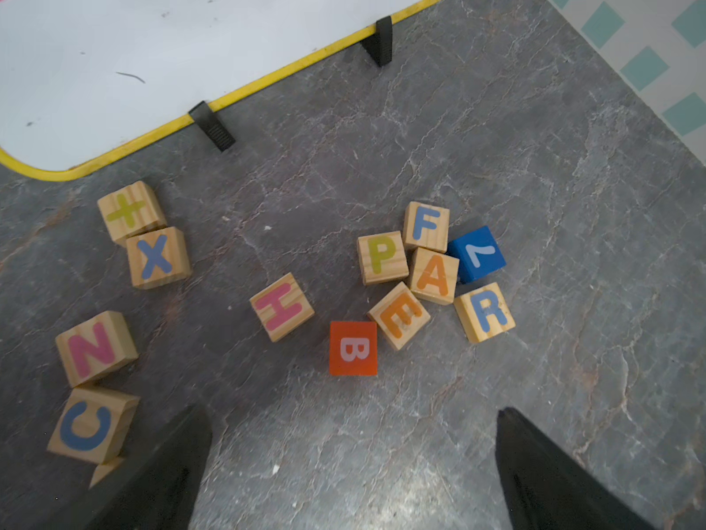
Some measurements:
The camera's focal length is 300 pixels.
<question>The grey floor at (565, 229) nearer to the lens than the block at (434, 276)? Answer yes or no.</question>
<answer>no</answer>
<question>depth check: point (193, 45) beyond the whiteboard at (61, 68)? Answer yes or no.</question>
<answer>yes</answer>
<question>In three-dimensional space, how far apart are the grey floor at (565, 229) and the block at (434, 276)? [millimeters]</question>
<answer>approximately 124 mm</answer>
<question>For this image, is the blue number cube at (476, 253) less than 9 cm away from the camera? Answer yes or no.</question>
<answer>no</answer>
